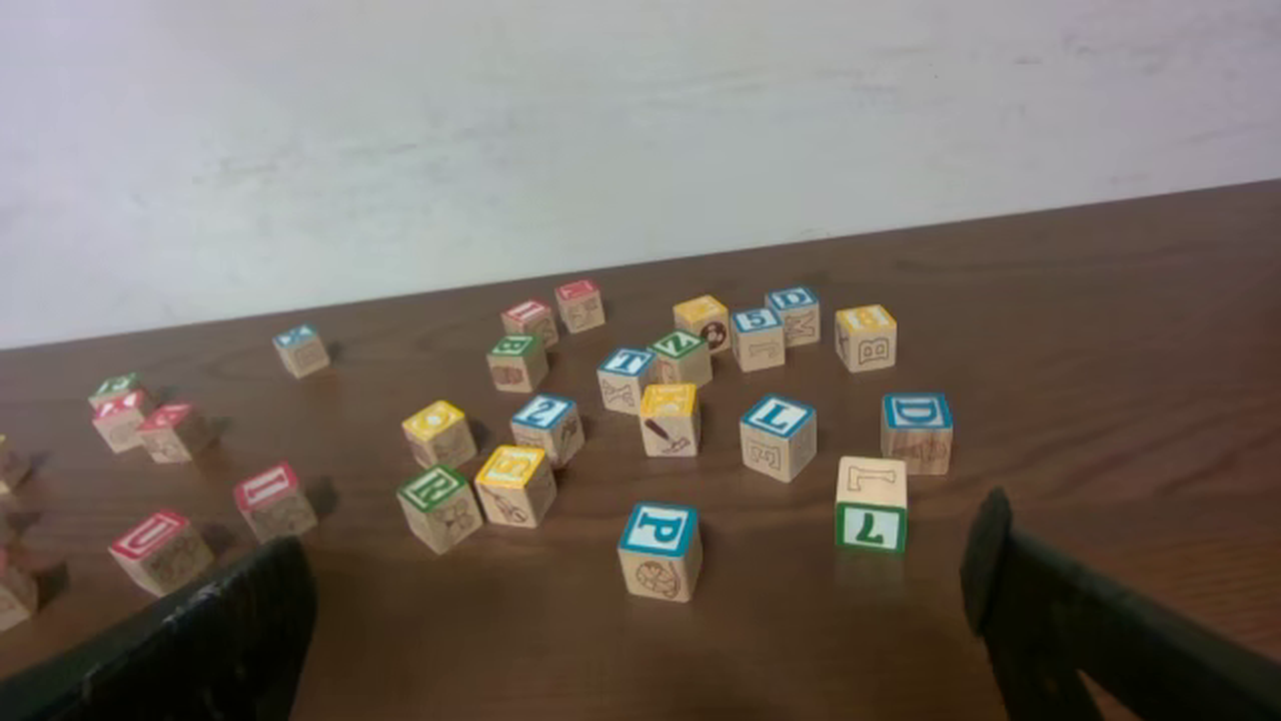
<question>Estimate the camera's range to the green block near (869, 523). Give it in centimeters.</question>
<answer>~28.9 cm</answer>
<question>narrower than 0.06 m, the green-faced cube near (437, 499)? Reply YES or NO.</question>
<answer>YES</answer>
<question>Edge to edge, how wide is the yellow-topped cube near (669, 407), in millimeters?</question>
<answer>~32 mm</answer>
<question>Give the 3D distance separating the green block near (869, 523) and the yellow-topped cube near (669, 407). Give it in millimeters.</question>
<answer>~123 mm</answer>
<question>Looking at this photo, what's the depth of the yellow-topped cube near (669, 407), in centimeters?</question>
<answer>~36.5 cm</answer>
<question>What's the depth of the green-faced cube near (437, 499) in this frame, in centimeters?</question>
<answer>~32.9 cm</answer>
